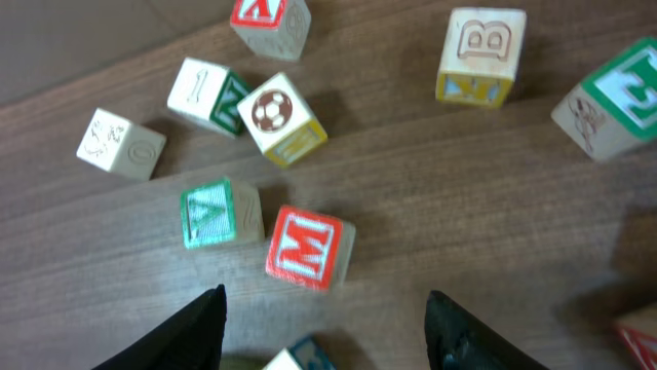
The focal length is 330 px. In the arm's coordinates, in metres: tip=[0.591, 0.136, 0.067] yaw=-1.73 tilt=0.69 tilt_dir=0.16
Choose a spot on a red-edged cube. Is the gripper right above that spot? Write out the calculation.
Red-edged cube: at (313, 237)
Spot straight below the gripper: (362, 287)
Error right in the image ≈ -0.016 m
Error up in the image ≈ 0.022 m
Image right, in the arm's axes = (cos(yaw), sin(yaw)) = (cos(-1.73), sin(-1.73)) = (-0.159, -0.987)
Image up, in the arm's axes = (-sin(yaw), cos(yaw)) = (0.987, -0.159)
Move = error right · image right + error up · image up = -0.016 · (-0.159, -0.987) + 0.022 · (0.987, -0.159) = (0.024, 0.012) m
Target = tip + move = (0.591, 0.136) + (0.024, 0.012) = (0.615, 0.148) m
Distance to move = √(0.024² + 0.012²) = 0.027 m
Lined up (within 0.02 m)? 0.027 ≥ 0.02, so no
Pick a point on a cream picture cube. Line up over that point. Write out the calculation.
Cream picture cube: at (121, 147)
Spot straight below the gripper: (362, 287)
Error right in the image ≈ -0.130 m
Error up in the image ≈ 0.072 m
Image right, in the arm's axes = (cos(yaw), sin(yaw)) = (cos(-1.73), sin(-1.73)) = (-0.159, -0.987)
Image up, in the arm's axes = (-sin(yaw), cos(yaw)) = (0.987, -0.159)
Move = error right · image right + error up · image up = -0.130 · (-0.159, -0.987) + 0.072 · (0.987, -0.159) = (0.092, 0.117) m
Target = tip + move = (0.591, 0.136) + (0.092, 0.117) = (0.683, 0.253) m
Distance to move = √(0.092² + 0.117²) = 0.149 m
Lined up before the move (within 0.02 m)? 0.149 ≥ 0.02, so no
